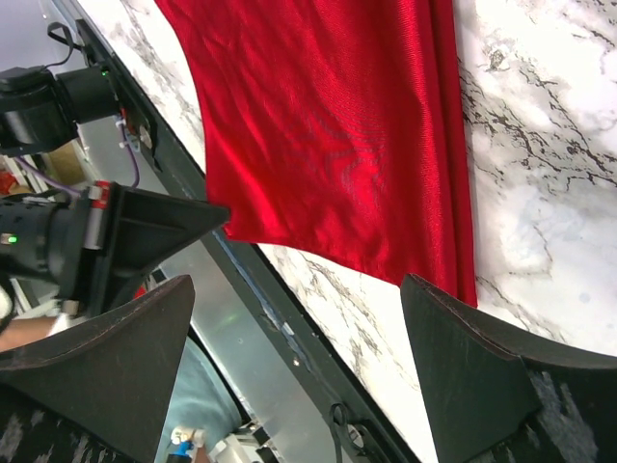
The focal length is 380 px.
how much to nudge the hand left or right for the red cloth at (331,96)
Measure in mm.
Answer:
18 millimetres to the right.
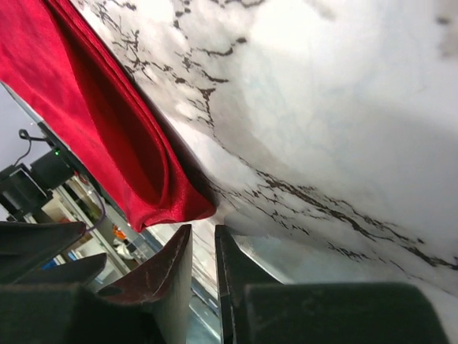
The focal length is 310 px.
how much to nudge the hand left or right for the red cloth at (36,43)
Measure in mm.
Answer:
91 millimetres to the left.
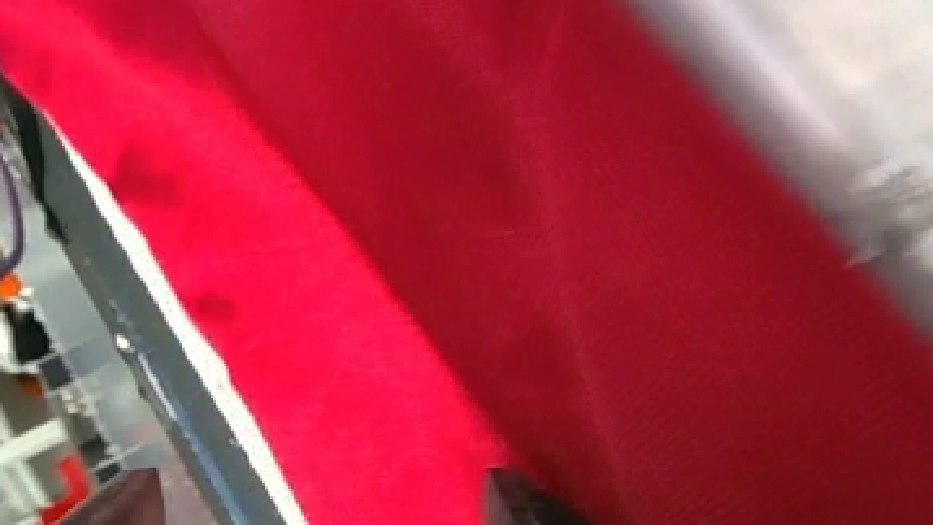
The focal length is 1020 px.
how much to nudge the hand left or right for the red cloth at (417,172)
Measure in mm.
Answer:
12 millimetres to the right.
